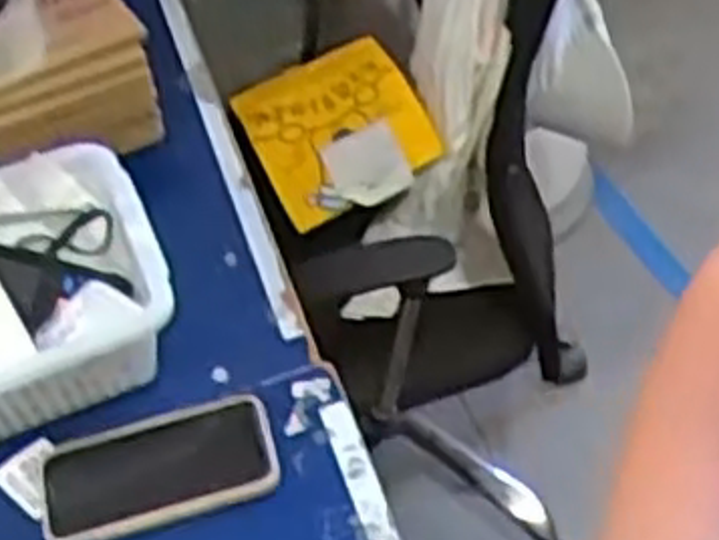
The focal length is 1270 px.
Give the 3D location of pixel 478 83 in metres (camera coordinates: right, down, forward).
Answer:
(0.120, -0.186, 1.280)

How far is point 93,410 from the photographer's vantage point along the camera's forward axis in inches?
36.16

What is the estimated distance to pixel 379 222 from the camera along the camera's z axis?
1.42 meters

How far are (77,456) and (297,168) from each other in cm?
56.8

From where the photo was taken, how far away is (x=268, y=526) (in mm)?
836

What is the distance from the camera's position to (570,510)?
1893 millimetres

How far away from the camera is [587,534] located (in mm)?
1891

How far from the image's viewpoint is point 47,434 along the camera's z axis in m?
0.90

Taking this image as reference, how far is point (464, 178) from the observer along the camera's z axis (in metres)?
1.34

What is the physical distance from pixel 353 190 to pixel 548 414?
69.4 cm

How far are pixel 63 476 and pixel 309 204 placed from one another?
0.56 meters

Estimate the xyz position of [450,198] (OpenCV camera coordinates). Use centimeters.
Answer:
(9.8, -7.6, 136.0)

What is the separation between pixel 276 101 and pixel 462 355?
0.36 metres

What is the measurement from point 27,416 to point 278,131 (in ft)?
2.02

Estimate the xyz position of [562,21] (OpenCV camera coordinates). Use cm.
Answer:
(20.2, -24.5, 125.6)

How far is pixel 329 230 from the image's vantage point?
1401 millimetres

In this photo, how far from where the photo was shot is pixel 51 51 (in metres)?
1.10

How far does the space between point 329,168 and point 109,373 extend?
0.56 m
